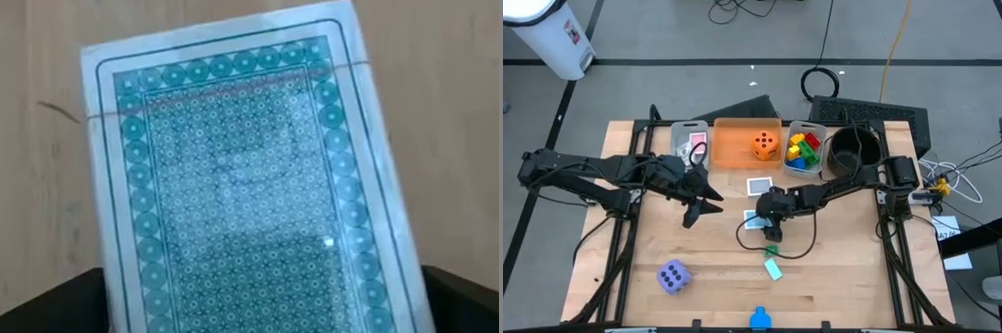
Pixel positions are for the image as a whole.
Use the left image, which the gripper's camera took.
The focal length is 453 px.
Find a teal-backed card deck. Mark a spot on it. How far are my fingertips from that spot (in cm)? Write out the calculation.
Where the fingertips would meet: at (261, 284), depth ≈ 10.9 cm
Teal-backed card deck: at (257, 219), depth ≈ 9.6 cm
Ahead = object depth − fingertip depth = 9.6 − 10.9 = -1.3 cm
Right of the fingertips ≈ -0.2 cm
Down from the fingertips ≈ -1.6 cm
Total distance = √(ahead² + right² + down²) = √((-1.3)² + (-0.2)² + (-1.6)²) = 2.1 cm
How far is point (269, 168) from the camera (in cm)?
9.8
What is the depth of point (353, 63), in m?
0.101
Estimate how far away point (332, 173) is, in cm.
9.7
